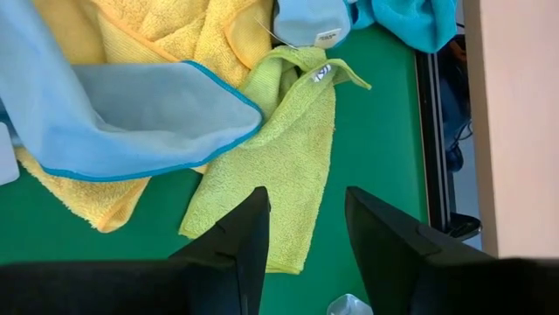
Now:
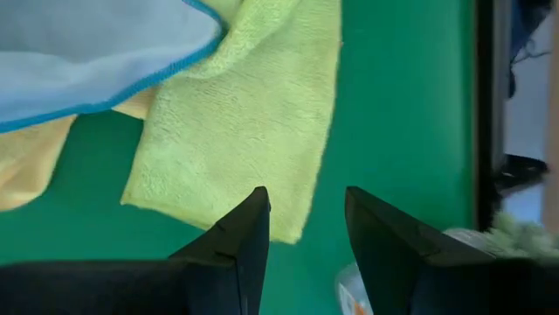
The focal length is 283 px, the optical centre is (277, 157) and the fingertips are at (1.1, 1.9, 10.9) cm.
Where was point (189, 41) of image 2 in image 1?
[246, 126]
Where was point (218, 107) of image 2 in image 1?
[251, 167]
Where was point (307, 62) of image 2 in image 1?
[312, 140]
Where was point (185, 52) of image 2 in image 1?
[244, 132]
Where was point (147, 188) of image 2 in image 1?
[196, 224]
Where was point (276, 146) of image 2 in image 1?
[287, 197]
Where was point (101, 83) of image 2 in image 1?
[201, 150]
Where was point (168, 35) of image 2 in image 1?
[231, 121]
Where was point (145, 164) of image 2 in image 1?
[198, 206]
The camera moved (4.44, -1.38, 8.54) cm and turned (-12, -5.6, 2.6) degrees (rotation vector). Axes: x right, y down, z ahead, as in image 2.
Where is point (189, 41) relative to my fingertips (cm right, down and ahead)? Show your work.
Match in image 1: (246, 126)
Lens distortion: small
Without the rotation = (246, 126) rotated by (12, 5.6, -2.6) degrees = (270, 65)
Disparity in x = 270 - 189 = 81 px
Pixels from centre = 270 - 277 = -7 px
Depth = (focal length * move right - pixels from centre * move ahead) / disparity = (283 * 4.44 - (-7) * 8.54) / 81 = (1256.52 - (-59.78)) / 81 = 1316.3 / 81 = 16.3 cm
Right of the camera = (x - centre x) * depth / focal length = (189 - 277) * 16.3 / 283 = -5.1 cm
Down from the camera = (y - centre y) * depth / focal length = (41 - 157) * 16.3 / 283 = -6.7 cm
From the fingertips = (right, down, depth) - fingertips = (-5.1, -6.7, 16.3) - (1.1, 1.9, 10.9) = (-6.2, -8.6, 5.4) cm
Between the fingers? no
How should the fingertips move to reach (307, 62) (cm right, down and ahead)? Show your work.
Match in image 1: (312, 140)
Lens distortion: small
Without the rotation = (312, 140) rotated by (12, 5.6, -2.6) degrees = (340, 76)
Disparity in x = 340 - 307 = 33 px
Pixels from centre = 340 - 277 = 63 px
Depth = (focal length * move right - pixels from centre * move ahead) / disparity = (283 * 4.44 - 63 * 8.54) / 33 = (1256.52 - 538.02) / 33 = 718.5 / 33 = 21.8 cm
Right of the camera = (x - centre x) * depth / focal length = (307 - 277) * 21.8 / 283 = 2.3 cm
Down from the camera = (y - centre y) * depth / focal length = (62 - 157) * 21.8 / 283 = -7.3 cm
From the fingertips = (right, down, depth) - fingertips = (2.3, -7.3, 21.8) - (1.1, 1.9, 10.9) = (1.2, -9.2, 10.9) cm
Between the fingers? no
